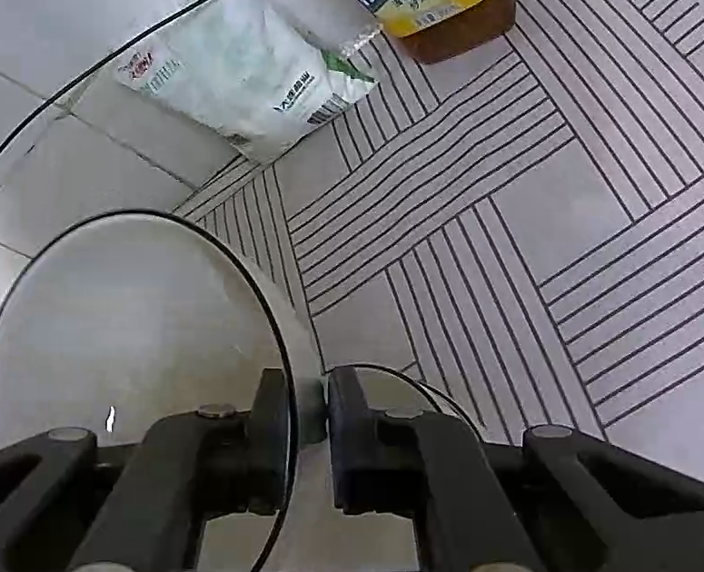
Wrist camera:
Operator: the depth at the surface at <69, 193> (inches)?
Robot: Maybe 19.8 in.
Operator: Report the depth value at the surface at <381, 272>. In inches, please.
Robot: 15.0 in or so.
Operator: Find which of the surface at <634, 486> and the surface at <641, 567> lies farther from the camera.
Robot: The more distant is the surface at <634, 486>.
